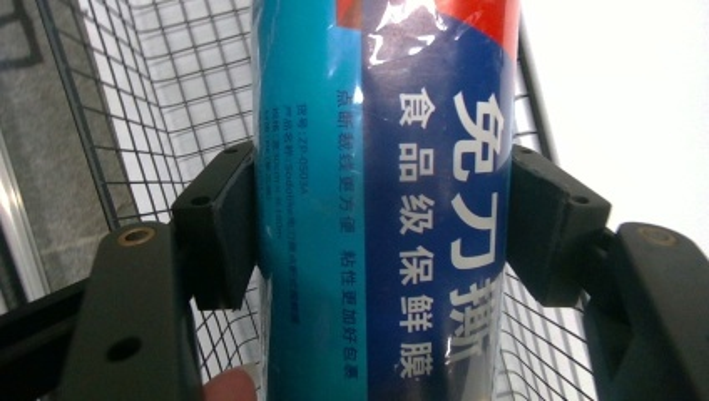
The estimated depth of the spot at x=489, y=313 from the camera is 3.2 in.
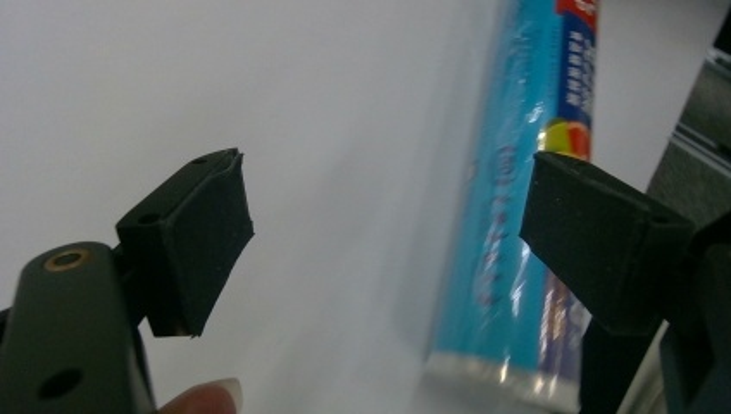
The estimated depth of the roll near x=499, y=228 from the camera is 7.3 in.
